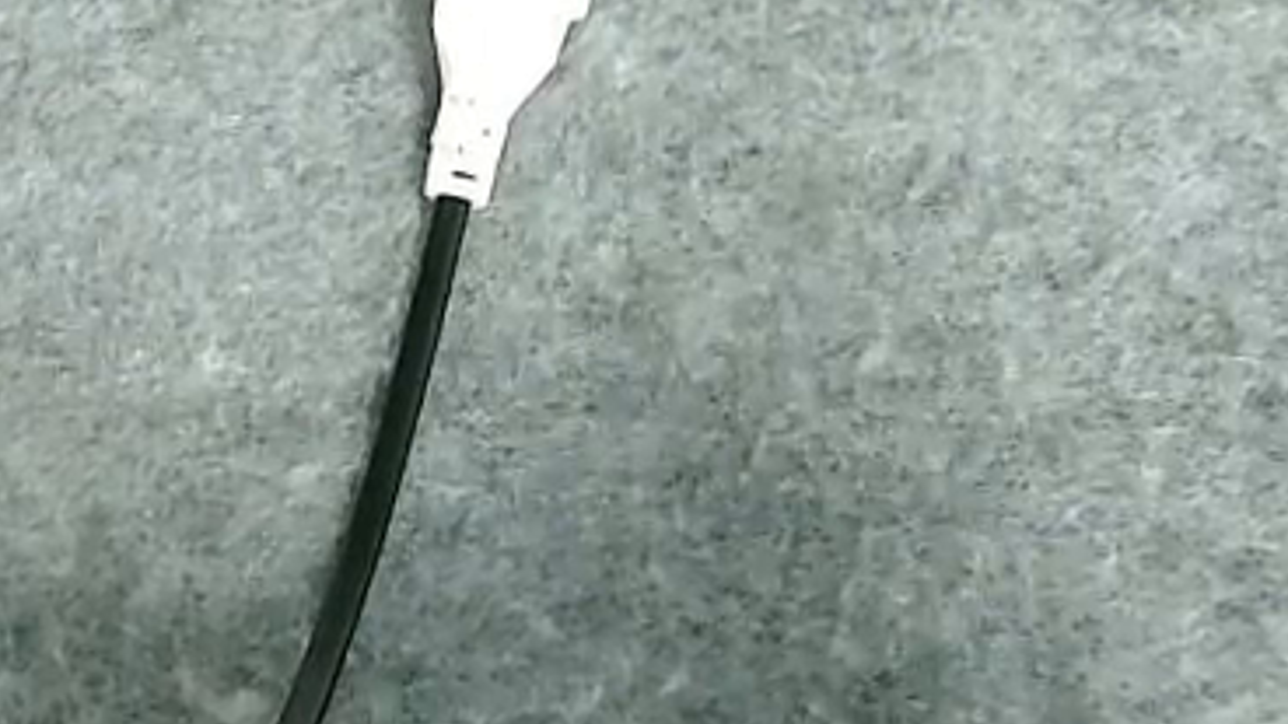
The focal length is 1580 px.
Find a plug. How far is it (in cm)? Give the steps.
Location: (512, 1)
Edges: (436, 38), (562, 42)
Apparent size = √((562 − 436)² + (42 − 38)²) = 126 px
Actual size ≈ 1.9 cm
Depth = focal length × actual size ÷ apparent size = 1580 × 1.9 ÷ 126 = 23.8 cm
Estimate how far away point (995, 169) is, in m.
0.231
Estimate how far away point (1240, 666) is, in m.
0.208
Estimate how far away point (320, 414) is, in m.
0.233
